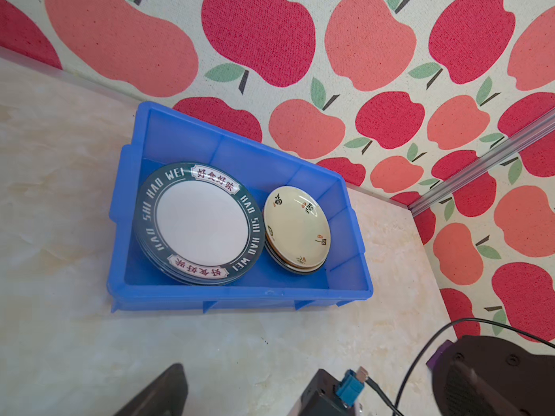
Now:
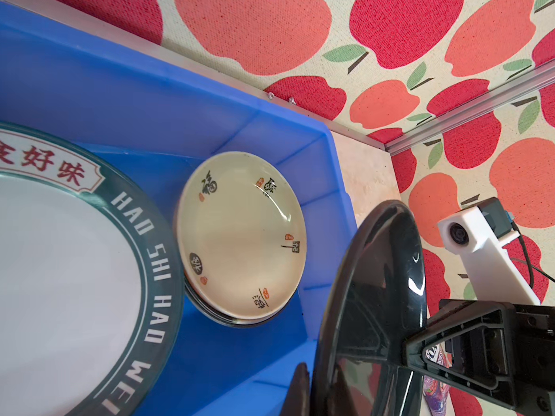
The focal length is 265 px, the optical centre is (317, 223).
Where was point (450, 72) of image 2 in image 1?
[437, 147]
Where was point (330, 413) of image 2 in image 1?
on the gripper
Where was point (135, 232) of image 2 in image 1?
[247, 211]
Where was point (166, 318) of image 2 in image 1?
[257, 246]
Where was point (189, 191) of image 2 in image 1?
[269, 200]
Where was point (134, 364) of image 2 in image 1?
[243, 259]
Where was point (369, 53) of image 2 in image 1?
[373, 141]
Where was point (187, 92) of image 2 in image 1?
[273, 156]
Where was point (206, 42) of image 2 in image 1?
[280, 144]
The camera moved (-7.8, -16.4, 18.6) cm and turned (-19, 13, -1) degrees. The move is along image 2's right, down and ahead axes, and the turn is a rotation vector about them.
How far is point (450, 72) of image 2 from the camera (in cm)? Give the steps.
Match in image 1: (437, 147)
Lens distortion: small, but non-square pixels can throw off triangulation
Estimated depth ≈ 51.4 cm
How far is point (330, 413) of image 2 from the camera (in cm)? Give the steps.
Match in image 1: it moves with the camera, so can't triangulate
Estimated depth ≈ 6.9 cm
